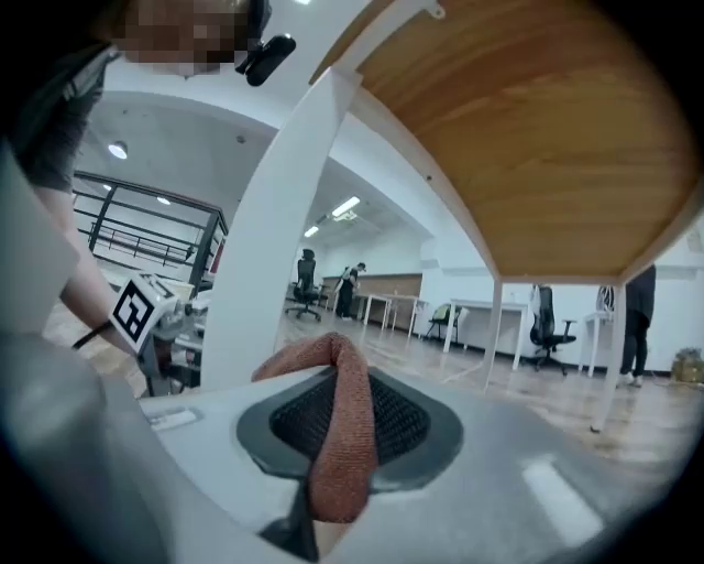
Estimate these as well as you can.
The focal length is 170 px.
farther from lens, the surface at [503, 236] or the surface at [281, 335]: the surface at [281, 335]
the surface at [481, 154] camera depth: 0.23 meters
the surface at [474, 338] z-depth: 2.39 meters
camera depth of the surface at [477, 284]: 2.54 meters
the surface at [481, 154] to the surface at [281, 335] straight line: 1.57 meters
the surface at [503, 320] depth estimate: 2.07 meters
